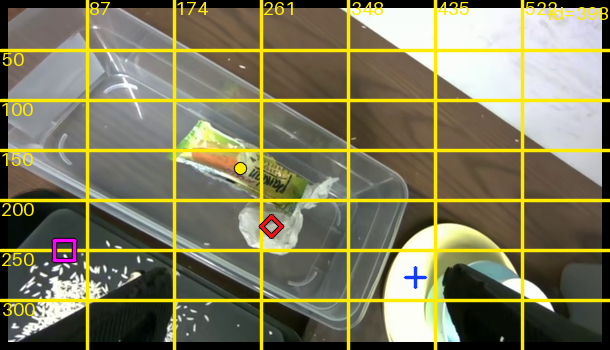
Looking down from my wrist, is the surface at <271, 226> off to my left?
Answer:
Yes
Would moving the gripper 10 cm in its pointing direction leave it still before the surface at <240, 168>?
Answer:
Yes
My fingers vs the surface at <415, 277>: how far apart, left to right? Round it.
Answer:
12 cm right
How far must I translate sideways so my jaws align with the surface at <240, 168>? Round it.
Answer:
6 cm left
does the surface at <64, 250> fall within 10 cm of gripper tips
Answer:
No
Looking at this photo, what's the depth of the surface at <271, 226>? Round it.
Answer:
29 cm
